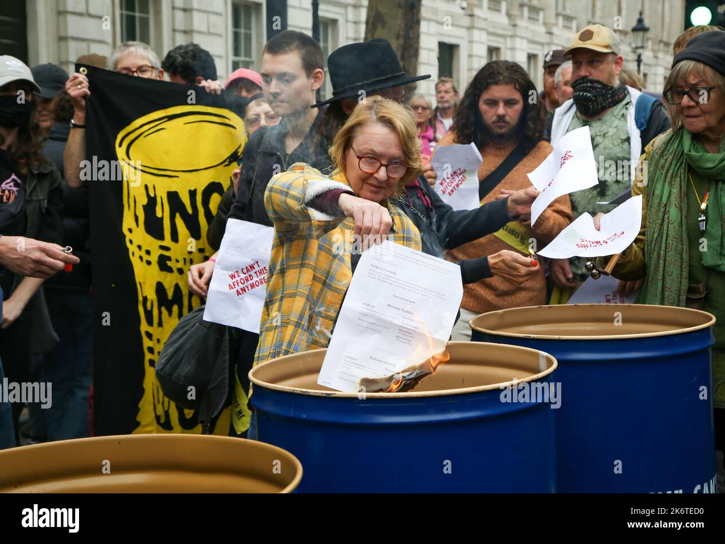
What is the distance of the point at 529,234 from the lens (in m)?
3.62

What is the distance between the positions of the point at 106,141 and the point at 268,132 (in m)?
0.99

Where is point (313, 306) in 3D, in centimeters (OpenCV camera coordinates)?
(-13, 9, 236)

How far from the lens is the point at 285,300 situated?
7.77 ft

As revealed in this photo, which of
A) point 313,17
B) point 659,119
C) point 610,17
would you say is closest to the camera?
point 659,119

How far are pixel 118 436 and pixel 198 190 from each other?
8.28 feet

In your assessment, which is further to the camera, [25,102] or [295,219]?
[25,102]

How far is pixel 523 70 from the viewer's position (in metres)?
3.84

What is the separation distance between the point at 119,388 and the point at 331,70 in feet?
6.00

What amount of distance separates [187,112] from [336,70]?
3.96 feet

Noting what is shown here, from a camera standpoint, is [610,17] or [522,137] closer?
[522,137]

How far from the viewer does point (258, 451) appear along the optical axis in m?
1.57

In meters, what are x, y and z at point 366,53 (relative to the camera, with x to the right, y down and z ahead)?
(0.01, -0.80, 3.19)

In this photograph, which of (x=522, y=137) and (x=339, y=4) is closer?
(x=522, y=137)

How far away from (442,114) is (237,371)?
6.97 metres

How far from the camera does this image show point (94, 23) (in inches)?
484

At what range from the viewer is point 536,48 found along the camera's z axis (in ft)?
94.9

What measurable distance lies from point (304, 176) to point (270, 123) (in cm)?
190

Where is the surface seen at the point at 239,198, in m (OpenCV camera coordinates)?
(-0.50, -0.30, 3.57)

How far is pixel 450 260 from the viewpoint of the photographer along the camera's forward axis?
3674 millimetres

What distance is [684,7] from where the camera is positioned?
6.87 m

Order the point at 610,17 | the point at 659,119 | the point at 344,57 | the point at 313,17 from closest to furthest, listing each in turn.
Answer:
1. the point at 344,57
2. the point at 659,119
3. the point at 313,17
4. the point at 610,17

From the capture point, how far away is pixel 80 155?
4055 millimetres
